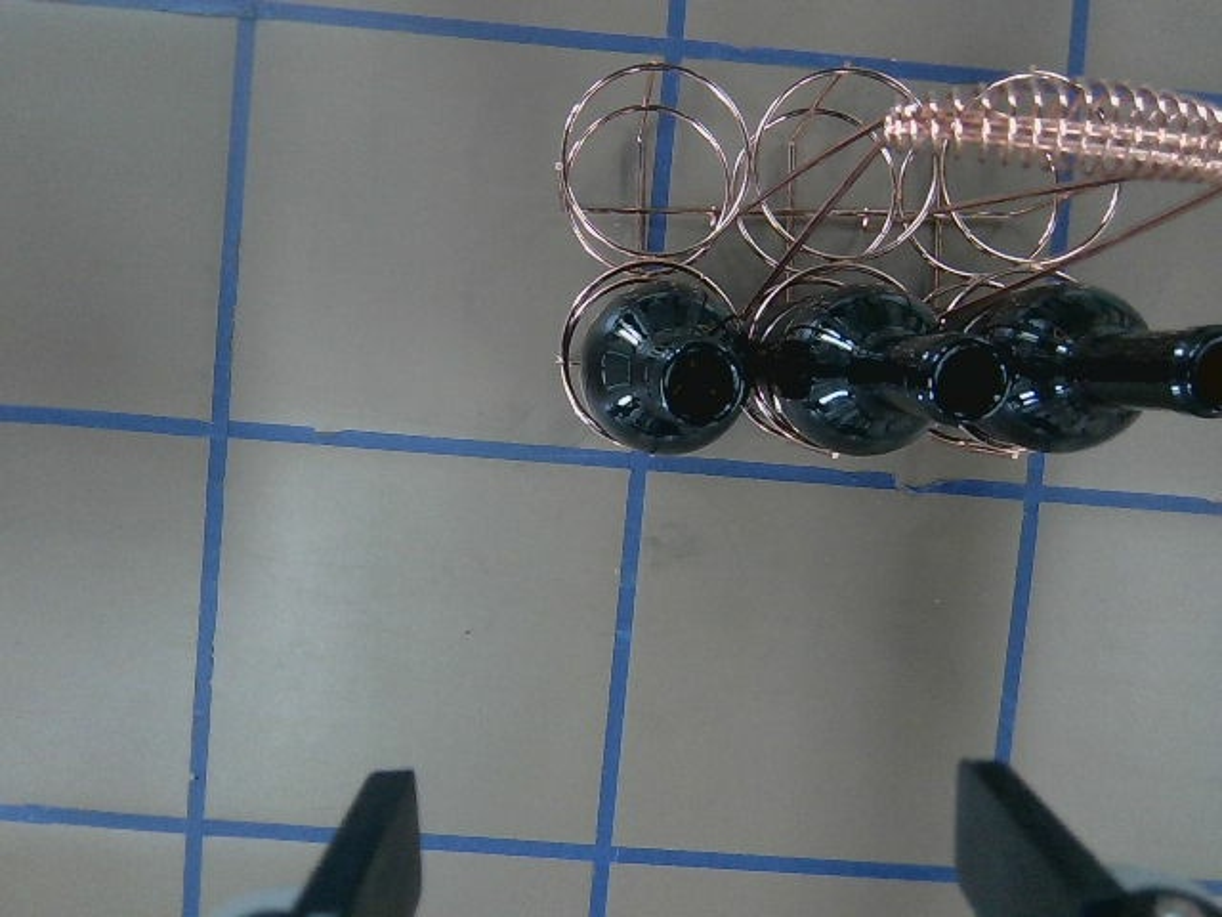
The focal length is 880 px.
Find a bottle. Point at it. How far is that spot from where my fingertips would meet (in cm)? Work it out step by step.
Where the fingertips would meet: at (682, 784), depth ~ 16.0 cm
Bottle: at (860, 367), depth ~ 33.1 cm
Forward = object depth - fingertip depth = 33.1 - 16.0 = 17.1 cm
Right of the fingertips ~ 7.8 cm
Down from the fingertips ~ -9.2 cm
Total distance = sqrt(forward**2 + right**2 + down**2) = sqrt(17.1**2 + 7.8**2 + (-9.2)**2) = 20.9 cm
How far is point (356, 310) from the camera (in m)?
0.51
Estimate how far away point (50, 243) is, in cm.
50.1
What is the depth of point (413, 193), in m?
0.51
